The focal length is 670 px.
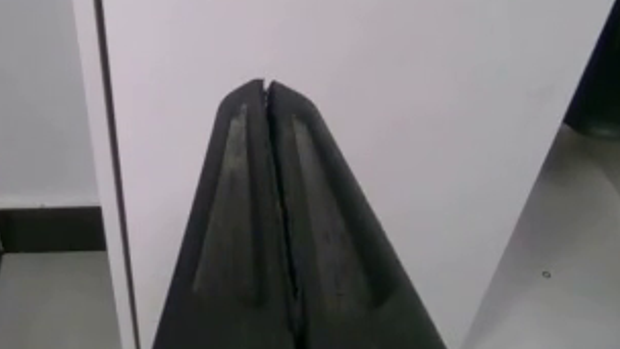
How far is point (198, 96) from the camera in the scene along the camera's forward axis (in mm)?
293

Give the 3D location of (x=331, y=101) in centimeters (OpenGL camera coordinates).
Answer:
(0.8, 3.4, -30.8)

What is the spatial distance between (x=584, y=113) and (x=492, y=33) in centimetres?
13.5

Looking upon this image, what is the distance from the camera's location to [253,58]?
11.20 inches

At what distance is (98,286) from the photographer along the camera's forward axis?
65.0cm

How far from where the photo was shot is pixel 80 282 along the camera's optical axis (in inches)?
25.59

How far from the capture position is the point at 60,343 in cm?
59.9

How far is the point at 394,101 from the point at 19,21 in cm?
34.6

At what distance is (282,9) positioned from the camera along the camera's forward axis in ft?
0.887

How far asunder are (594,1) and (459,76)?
0.203 ft

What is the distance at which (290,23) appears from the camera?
0.276m

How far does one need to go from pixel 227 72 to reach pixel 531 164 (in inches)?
6.59

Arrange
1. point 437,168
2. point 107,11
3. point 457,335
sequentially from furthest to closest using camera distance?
1. point 457,335
2. point 437,168
3. point 107,11

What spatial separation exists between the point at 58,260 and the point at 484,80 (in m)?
0.507

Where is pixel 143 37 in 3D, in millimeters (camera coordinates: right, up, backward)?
(-70, 57, -268)

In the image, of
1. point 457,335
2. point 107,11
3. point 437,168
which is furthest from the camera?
point 457,335

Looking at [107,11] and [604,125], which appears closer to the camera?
[107,11]

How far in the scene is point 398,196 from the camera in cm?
35.9

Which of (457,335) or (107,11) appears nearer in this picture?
(107,11)

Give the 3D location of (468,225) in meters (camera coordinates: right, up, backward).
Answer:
(0.084, -0.027, -0.383)

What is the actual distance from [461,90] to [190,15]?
0.430 ft

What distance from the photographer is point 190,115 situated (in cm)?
30.0
